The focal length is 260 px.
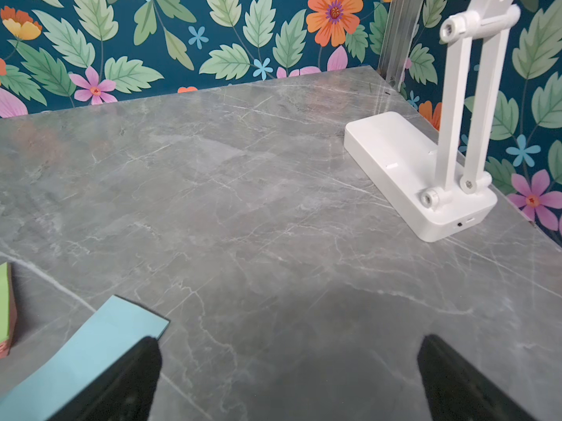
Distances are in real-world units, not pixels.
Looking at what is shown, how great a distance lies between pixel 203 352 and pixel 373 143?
0.229 metres

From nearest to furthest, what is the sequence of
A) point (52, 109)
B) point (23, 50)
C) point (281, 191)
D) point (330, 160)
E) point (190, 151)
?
point (281, 191)
point (330, 160)
point (190, 151)
point (23, 50)
point (52, 109)

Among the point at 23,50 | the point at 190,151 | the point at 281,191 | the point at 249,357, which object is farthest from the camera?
the point at 23,50

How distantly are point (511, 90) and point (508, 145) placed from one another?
5.6cm

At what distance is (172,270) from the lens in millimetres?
211

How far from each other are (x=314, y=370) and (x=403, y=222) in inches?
5.40

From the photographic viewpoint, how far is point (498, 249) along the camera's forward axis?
0.697 feet

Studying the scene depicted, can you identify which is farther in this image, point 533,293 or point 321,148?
point 321,148

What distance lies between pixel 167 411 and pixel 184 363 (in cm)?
2.3

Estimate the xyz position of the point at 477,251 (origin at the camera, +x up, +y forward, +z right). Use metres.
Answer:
(-0.031, 0.211, 0.156)

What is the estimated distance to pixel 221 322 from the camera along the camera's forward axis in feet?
0.604

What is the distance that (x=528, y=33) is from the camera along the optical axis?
0.848ft

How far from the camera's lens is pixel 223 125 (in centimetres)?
34.1

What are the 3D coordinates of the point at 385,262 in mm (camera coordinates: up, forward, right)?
(-38, 209, 82)

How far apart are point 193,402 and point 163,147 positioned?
254 millimetres

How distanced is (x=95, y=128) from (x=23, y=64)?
12.4cm

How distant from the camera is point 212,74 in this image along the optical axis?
0.398 m

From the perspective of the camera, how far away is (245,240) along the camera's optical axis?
0.227 metres

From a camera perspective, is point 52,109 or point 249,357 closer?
point 249,357

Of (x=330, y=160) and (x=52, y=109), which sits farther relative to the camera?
(x=52, y=109)

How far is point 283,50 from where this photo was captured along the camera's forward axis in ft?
1.295

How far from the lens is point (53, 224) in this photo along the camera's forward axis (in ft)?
0.807

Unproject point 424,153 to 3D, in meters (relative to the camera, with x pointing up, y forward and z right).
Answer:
(0.052, 0.252, 0.138)
